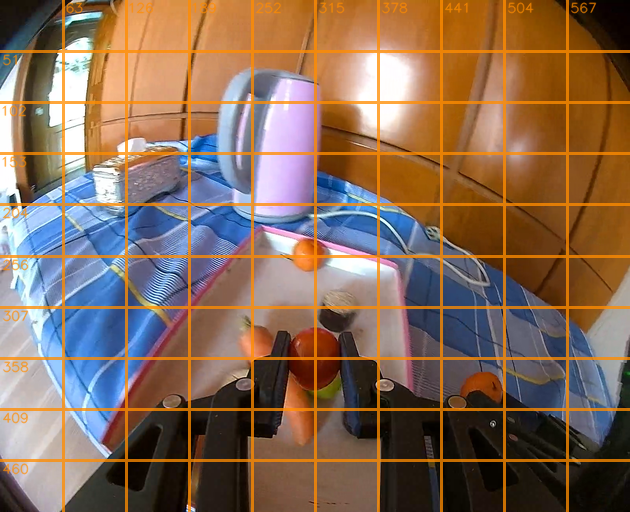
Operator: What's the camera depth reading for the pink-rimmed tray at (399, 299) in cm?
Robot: 25.0 cm.
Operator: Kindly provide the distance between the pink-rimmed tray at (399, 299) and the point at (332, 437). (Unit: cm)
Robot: 15.8 cm.
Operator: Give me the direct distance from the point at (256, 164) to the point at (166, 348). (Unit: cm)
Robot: 27.4 cm.
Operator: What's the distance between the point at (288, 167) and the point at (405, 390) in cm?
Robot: 33.7 cm.
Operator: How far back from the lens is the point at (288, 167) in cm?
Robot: 33.6 cm.
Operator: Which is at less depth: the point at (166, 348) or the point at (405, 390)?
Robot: The point at (405, 390).
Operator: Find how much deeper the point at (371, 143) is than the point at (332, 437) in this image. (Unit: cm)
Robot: 31.2 cm.
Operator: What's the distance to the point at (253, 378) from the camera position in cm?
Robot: 8.5 cm.
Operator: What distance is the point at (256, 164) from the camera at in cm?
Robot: 32.0 cm.
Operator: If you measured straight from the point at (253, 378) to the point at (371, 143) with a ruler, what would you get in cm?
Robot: 51.8 cm.
